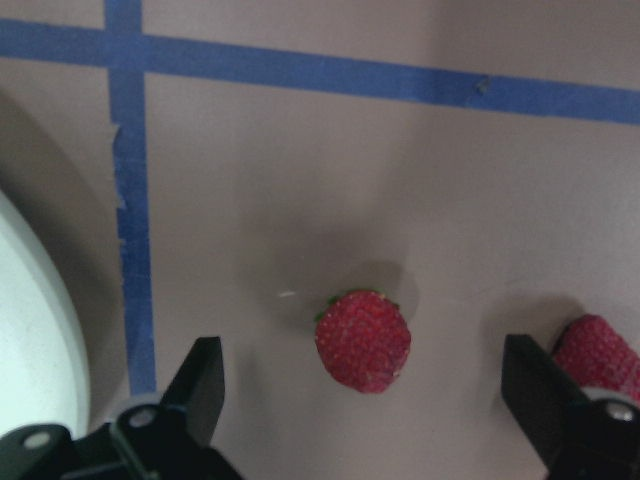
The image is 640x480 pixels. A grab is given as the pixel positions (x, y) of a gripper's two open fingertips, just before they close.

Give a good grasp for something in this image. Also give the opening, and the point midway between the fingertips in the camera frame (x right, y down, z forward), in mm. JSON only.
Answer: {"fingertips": [[284, 341], [438, 310]], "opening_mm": 53, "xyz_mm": [11, 30, 158]}

